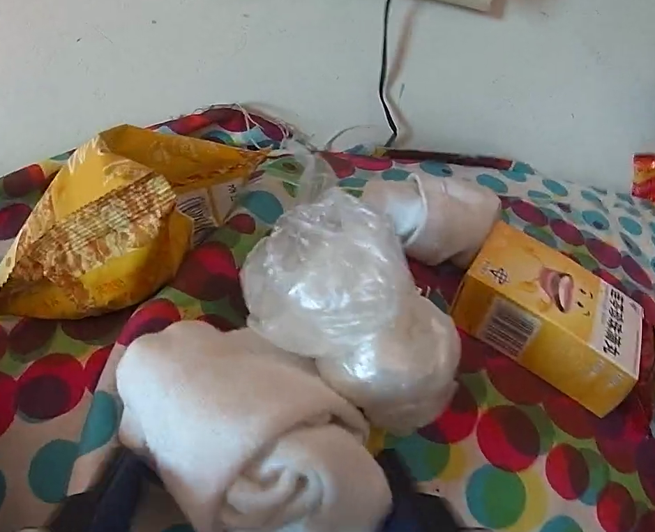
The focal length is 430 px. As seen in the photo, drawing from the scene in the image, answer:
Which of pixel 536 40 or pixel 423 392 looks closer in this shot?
pixel 423 392

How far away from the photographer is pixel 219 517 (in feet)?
0.264

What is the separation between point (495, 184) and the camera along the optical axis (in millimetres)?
285

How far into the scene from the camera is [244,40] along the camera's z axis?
23.3cm

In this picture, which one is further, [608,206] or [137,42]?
[608,206]

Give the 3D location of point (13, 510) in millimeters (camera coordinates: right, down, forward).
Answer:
(-104, 80, 97)

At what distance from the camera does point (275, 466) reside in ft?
0.264

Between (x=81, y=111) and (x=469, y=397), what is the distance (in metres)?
0.278

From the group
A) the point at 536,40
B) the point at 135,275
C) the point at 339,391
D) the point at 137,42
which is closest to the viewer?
the point at 339,391

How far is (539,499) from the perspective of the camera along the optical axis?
0.407ft

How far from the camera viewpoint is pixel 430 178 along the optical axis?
0.204 m

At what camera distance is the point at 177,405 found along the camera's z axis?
0.091m

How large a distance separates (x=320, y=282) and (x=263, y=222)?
112 mm

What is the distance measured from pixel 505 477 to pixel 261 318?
4.11 inches

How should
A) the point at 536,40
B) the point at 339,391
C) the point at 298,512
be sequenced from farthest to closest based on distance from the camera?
the point at 536,40
the point at 339,391
the point at 298,512

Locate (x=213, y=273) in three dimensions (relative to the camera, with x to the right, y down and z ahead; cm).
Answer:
(-4.7, 0.3, 17.3)

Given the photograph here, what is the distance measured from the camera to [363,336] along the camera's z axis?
105mm

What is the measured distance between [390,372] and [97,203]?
0.336 feet

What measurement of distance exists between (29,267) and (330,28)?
212mm

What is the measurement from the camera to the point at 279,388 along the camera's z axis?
0.310 feet

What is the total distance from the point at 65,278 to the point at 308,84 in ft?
0.623

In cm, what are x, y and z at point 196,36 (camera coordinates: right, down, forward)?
(-7.1, -14.2, 22.5)

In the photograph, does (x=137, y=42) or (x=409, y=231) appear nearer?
(x=409, y=231)
